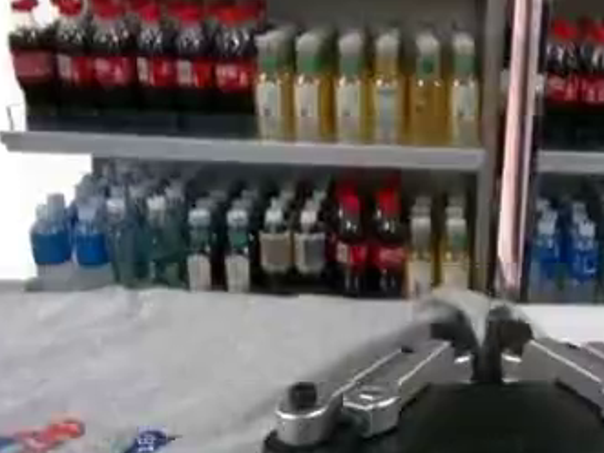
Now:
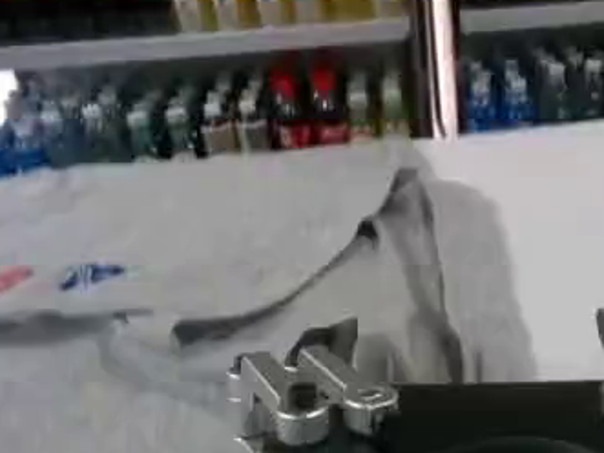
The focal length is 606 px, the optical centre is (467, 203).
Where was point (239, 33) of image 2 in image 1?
[315, 146]
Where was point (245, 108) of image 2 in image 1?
[306, 219]
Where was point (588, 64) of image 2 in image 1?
out of view
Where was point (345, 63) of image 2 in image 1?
[414, 186]
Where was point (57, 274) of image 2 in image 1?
[111, 437]
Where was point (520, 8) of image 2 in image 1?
[598, 153]
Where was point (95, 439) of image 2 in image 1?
out of view
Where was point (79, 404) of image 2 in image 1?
out of view
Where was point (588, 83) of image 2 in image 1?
out of view
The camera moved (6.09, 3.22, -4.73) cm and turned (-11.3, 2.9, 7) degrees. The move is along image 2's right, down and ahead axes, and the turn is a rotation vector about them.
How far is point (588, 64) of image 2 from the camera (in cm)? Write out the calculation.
Match in image 1: out of view, so can't triangulate
Depth by eye ≈ 127.9 cm
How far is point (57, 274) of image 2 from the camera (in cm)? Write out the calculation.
Match in image 1: (111, 437)
Lens distortion: small
With the camera's turn undone = (111, 437) rotated by (11.3, -2.9, -7) degrees = (115, 354)
Disparity in y = 354 − 274 = 80 px
Pixels from centre = 354 − 203 = 151 px
Depth = (focal length × move down − pixels from centre × move ahead) / disparity = (606 × 3.22 − 151 × (-4.73)) / 80 = (1951.32 − (-714.23)) / 80 = 2665.55 / 80 = 33.3 cm
